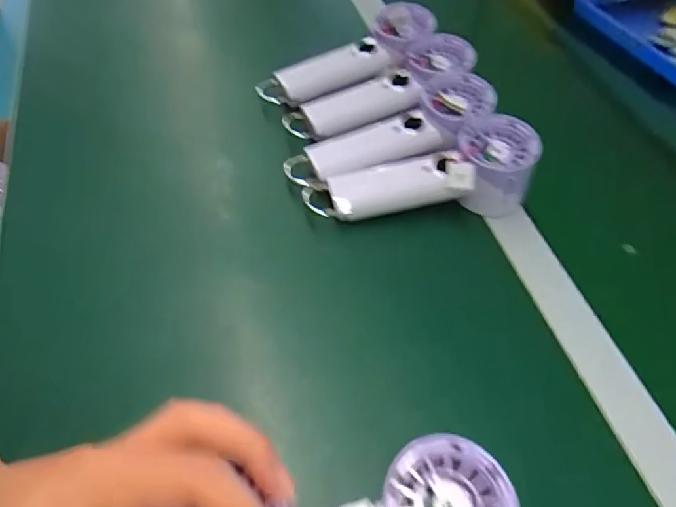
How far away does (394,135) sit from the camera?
0.43 m

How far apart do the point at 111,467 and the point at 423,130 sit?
0.35 meters

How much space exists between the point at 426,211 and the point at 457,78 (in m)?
0.12

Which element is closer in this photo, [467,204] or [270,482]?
[270,482]

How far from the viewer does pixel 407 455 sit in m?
0.26

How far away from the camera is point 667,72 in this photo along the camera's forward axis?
504 mm

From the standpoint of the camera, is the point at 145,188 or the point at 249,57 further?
the point at 145,188

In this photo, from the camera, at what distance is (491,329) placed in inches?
18.88

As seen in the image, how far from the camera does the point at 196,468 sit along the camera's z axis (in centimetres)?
18.1

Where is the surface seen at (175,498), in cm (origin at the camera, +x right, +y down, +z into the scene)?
(-5.8, 8.7, 17.5)

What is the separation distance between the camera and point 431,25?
0.47 m

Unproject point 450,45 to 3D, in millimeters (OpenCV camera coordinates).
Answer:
(105, -194, 462)

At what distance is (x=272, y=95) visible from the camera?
0.52 meters

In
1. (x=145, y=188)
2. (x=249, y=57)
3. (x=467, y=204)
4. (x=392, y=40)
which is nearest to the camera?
(x=467, y=204)

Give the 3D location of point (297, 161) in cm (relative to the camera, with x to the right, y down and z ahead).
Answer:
(-3.7, -8.4, 45.1)

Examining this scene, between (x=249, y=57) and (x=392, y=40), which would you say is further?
(x=249, y=57)

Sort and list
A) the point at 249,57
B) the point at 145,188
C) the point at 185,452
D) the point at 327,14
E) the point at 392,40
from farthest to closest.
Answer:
the point at 145,188
the point at 249,57
the point at 327,14
the point at 392,40
the point at 185,452

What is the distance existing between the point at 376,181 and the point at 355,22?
0.49m

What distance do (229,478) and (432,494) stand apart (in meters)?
0.12

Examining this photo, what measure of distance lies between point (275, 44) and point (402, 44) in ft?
2.76

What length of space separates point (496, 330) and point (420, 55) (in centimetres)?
27.1

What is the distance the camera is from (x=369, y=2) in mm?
732

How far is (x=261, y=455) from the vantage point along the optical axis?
0.19 meters
